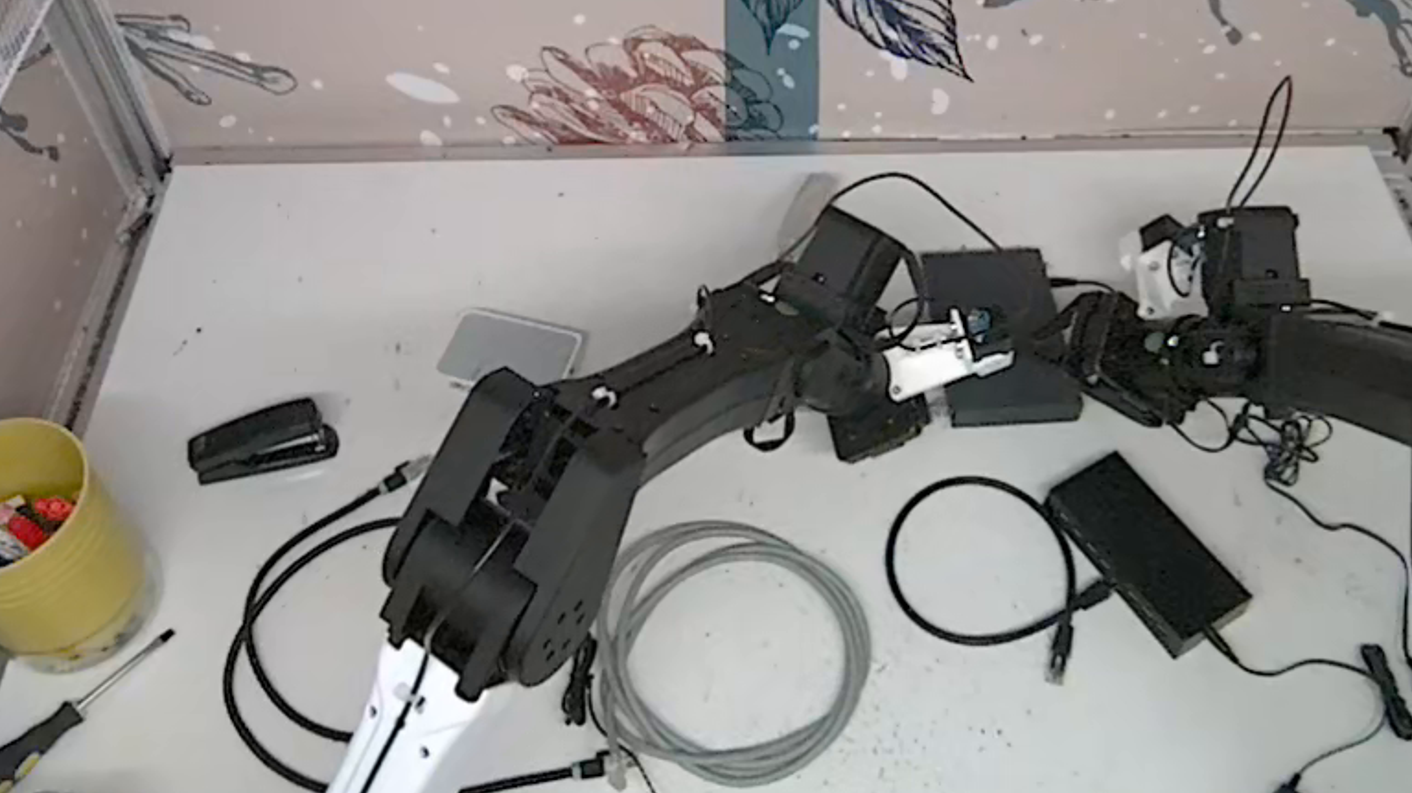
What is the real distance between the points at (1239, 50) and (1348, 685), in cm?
56.7
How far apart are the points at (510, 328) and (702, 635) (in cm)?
30.2
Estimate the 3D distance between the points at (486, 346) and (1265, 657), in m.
0.617
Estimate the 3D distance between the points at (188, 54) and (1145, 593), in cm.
91.2
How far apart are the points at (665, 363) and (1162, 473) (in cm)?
47.1
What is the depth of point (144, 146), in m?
1.237
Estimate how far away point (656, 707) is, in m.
0.902
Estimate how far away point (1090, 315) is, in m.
0.967
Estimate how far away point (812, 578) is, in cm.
94.6
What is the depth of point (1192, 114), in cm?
125.8
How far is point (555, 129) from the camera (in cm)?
126.8
